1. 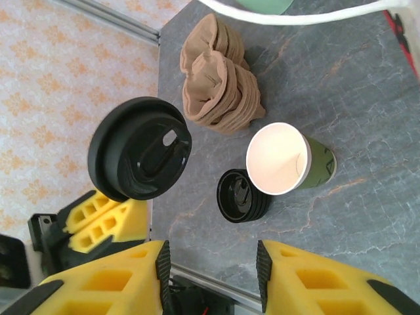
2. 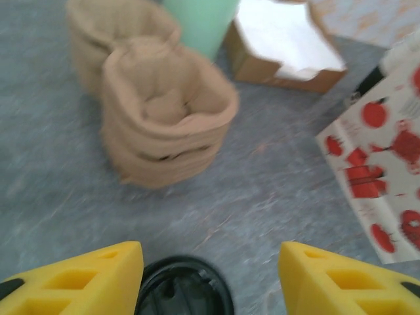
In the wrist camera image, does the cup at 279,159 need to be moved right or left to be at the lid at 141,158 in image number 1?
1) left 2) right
1)

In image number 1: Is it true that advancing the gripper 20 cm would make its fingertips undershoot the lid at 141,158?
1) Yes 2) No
2)

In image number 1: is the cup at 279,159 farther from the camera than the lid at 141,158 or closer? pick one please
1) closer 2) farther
2)

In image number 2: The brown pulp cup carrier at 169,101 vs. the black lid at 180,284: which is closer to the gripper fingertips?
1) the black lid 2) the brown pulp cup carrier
1)

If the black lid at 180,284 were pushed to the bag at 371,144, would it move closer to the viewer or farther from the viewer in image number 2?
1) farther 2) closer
1)

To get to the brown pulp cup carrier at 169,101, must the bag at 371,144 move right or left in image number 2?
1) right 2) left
2)

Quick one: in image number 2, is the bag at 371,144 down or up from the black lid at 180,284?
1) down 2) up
2)

